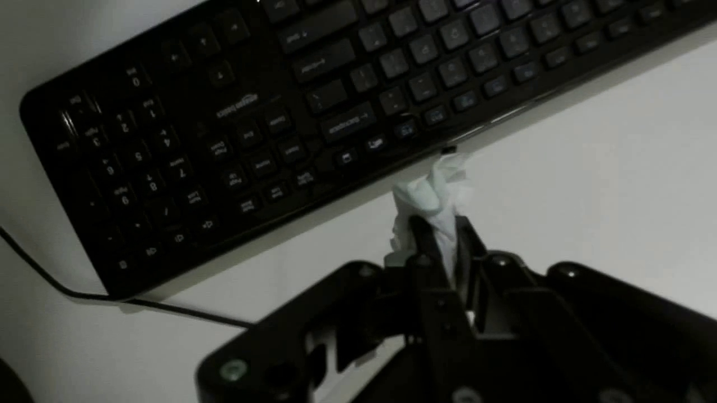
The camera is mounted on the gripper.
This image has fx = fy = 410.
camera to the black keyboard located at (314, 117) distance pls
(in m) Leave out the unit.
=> 0.242
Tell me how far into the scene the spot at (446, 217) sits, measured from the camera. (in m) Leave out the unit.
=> 0.157
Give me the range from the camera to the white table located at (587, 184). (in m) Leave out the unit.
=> 0.268
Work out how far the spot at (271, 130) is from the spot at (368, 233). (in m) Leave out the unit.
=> 0.091
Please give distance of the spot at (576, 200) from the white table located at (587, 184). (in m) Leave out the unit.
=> 0.012
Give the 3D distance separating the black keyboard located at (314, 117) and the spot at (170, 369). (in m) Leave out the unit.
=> 0.202
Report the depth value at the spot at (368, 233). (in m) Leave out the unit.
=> 0.273
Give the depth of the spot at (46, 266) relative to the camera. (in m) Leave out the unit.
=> 0.273
